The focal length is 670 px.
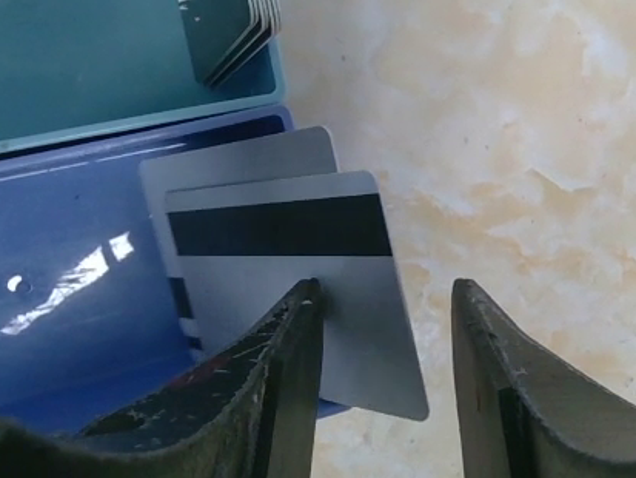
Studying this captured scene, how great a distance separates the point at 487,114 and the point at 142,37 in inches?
4.62

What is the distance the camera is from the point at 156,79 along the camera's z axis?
212 mm

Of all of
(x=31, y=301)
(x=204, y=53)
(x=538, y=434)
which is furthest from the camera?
(x=31, y=301)

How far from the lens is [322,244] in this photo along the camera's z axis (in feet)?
0.464

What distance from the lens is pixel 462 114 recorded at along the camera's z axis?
9.04 inches

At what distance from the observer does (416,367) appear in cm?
13.3

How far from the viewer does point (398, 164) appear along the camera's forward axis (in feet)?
0.751

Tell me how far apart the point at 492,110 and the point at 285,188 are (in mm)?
115

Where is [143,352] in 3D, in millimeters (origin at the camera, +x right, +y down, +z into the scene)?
(-54, 36, 223)

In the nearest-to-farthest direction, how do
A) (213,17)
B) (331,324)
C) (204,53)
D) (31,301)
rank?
(331,324) < (213,17) < (204,53) < (31,301)

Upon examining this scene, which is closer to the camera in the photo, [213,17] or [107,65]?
[213,17]

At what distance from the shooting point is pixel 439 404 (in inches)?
9.53

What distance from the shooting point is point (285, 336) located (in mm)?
107

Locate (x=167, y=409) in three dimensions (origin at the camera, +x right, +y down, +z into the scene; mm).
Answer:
(-17, 20, 81)

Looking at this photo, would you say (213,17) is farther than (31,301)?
No

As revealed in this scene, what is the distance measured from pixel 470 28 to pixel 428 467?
0.159m

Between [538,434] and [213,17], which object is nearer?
[538,434]

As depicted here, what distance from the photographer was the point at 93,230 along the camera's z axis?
21.6cm

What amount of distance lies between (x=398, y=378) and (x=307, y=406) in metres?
0.030

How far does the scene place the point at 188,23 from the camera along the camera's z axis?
20.7 cm

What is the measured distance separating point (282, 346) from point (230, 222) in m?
0.068

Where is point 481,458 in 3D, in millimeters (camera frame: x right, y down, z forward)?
(23, 31, 92)

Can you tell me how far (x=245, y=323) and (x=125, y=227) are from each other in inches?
2.57
